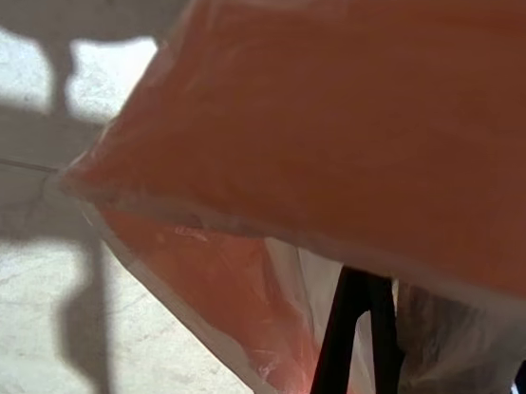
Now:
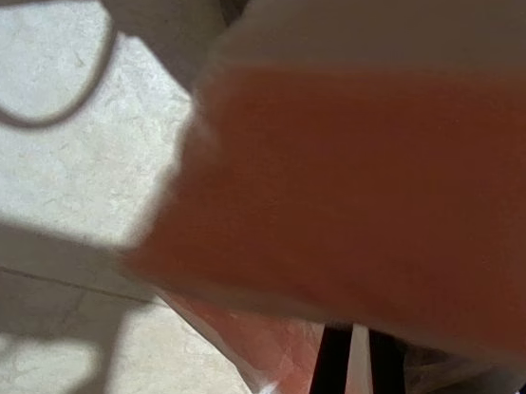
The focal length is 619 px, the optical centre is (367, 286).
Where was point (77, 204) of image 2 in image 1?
[4, 54]
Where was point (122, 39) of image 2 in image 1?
out of view
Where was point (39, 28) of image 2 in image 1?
out of view
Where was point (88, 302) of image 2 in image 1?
[54, 188]
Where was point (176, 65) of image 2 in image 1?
out of view
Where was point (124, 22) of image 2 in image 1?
out of view
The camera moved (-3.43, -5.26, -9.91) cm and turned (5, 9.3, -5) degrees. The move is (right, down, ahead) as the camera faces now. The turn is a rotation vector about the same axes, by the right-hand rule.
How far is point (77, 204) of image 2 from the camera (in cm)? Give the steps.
In image 1: (4, 54)
Lens distortion: small
Without the rotation = (4, 54) rotated by (-5, -9.3, 5) degrees = (-109, 54)
Parallax in x = -109 - 77 = -186 px
Pixels from centre = -109 - 367 = -476 px
Depth = (focal length * move right - pixels from centre * move ahead) / parallax = (619 * (-3.43) - (-476) * (-9.91)) / (-186) = (-2123.17 - 4717.16) / (-186) = -6840.33 / (-186) = 36.8 cm
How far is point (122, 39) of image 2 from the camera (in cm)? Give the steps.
In image 1: out of view, so can't triangulate
Depth by eye: about 32.5 cm
